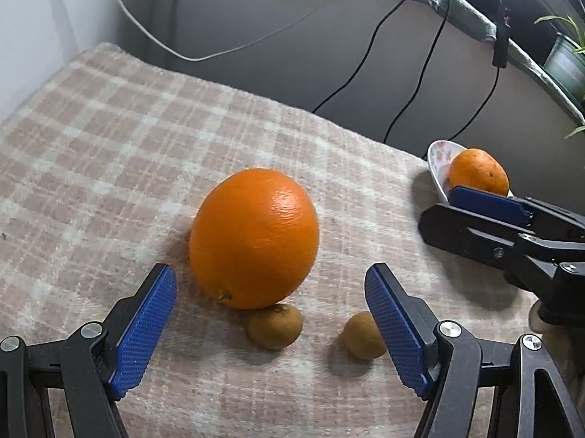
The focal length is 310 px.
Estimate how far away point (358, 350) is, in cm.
14.6
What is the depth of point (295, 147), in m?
0.261
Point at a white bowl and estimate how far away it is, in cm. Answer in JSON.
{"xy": [443, 152], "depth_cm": 31.0}
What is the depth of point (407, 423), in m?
0.129
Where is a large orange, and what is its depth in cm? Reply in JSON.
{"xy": [256, 227], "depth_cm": 12.9}
